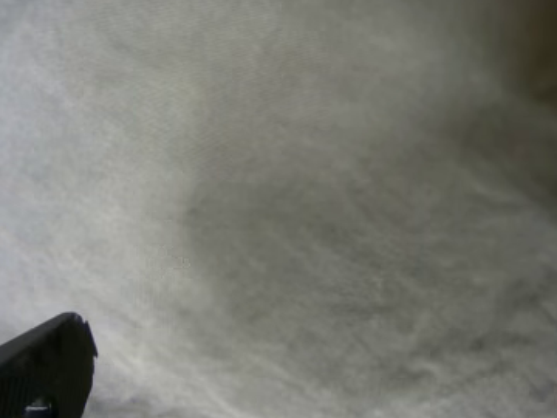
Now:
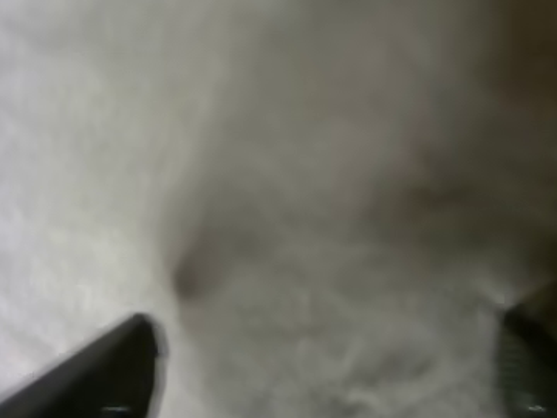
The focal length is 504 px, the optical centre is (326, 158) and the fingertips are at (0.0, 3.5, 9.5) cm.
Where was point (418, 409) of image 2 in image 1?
[477, 380]
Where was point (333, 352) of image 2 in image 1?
[401, 327]
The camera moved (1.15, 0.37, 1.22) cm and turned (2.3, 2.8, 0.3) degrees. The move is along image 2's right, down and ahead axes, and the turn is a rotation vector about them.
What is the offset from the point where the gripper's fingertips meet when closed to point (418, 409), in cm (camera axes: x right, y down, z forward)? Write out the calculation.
In image 1: (477, 380)
Lens distortion: small
Corrected for the turn = (477, 380) rotated by (-2.3, -2.8, -0.3) degrees = (454, 401)
Shift in x = 454 - 418 = 36 px
Pixels from centre = 454 - 326 = 128 px
Depth = (focal length · move right - pixels from centre · move ahead) / shift = (504 · 1.15 - 128 · 1.22) / 36 = (579.6 - 156.16) / 36 = 423.44 / 36 = 11.8 cm
Right of the camera = (x - centre x) · depth / focal length = (418 - 326) · 11.8 / 504 = 2.2 cm
Down from the camera = (y - centre y) · depth / focal length = (409 - 158) · 11.8 / 504 = 5.9 cm
Offset = (right, down, depth) - fingertips = (2.2, 5.9, 11.8) - (0.0, 3.5, 9.5) = (2.2, 2.4, 2.3) cm
Between the fingers? no
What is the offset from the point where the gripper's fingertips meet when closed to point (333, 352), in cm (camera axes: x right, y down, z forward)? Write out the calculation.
In image 1: (401, 327)
Lens distortion: small
Corrected for the turn = (401, 327) rotated by (-2.3, -2.8, -0.3) degrees = (378, 348)
Shift in x = 378 - 333 = 45 px
Pixels from centre = 378 - 326 = 52 px
Depth = (focal length · move right - pixels from centre · move ahead) / shift = (504 · 1.15 - 52 · 1.22) / 45 = (579.6 - 63.44) / 45 = 516.16 / 45 = 11.5 cm
Right of the camera = (x - centre x) · depth / focal length = (333 - 326) · 11.5 / 504 = 0.2 cm
Down from the camera = (y - centre y) · depth / focal length = (352 - 158) · 11.5 / 504 = 4.4 cm
Offset = (right, down, depth) - fingertips = (0.2, 4.4, 11.5) - (0.0, 3.5, 9.5) = (0.2, 0.9, 2.0) cm
Between the fingers? maybe
